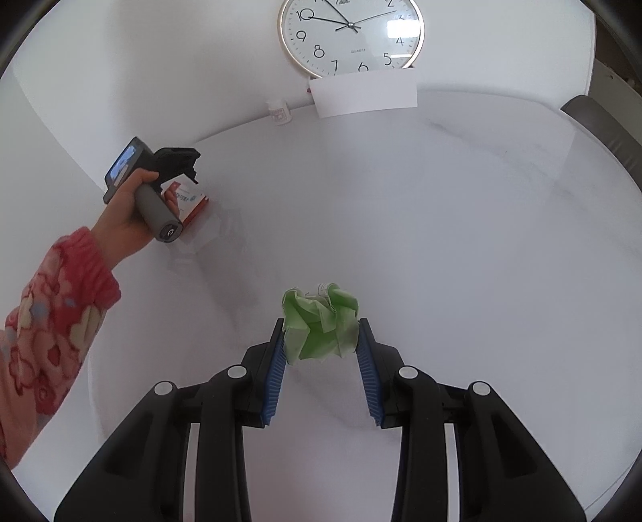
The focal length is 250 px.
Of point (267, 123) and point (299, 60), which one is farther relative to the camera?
point (267, 123)

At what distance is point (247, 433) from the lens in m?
0.197

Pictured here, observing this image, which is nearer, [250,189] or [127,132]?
[250,189]

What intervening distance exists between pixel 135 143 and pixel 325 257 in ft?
0.936

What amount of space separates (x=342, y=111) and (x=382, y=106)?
0.080m

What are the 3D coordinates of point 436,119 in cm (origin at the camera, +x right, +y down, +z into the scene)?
(20.9, -26.2, 35.4)

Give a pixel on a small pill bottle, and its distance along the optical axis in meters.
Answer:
(279,112), 0.421 meters

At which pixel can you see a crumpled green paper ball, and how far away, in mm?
(321, 325), 118 mm

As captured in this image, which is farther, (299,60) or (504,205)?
(299,60)

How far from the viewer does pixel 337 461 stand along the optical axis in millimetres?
169

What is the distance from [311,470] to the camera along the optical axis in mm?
168

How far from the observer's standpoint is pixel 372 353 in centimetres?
9.4

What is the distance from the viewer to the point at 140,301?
1.031ft

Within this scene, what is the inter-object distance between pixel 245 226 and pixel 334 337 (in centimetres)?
25.1

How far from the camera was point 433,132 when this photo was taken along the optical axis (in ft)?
1.100

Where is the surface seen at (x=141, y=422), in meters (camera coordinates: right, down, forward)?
(-0.056, 0.049, 0.050)

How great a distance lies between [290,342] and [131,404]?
0.326 m

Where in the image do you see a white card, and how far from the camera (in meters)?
(365, 94), 0.370 meters

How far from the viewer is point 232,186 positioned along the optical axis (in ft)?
1.246

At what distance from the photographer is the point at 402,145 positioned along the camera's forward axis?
33.3 cm

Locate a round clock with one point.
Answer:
[351, 36]
